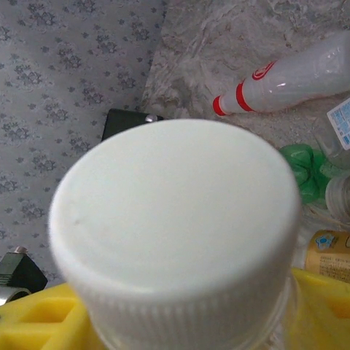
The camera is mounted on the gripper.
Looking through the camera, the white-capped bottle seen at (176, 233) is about 5.4 centimeters away.
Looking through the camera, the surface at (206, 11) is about 51.2 centimeters away.
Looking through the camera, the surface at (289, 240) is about 5.3 centimeters away.
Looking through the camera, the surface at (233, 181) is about 6.1 centimeters away.
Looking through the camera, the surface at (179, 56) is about 56.7 centimeters away.
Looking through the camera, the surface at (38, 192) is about 66.4 centimeters away.
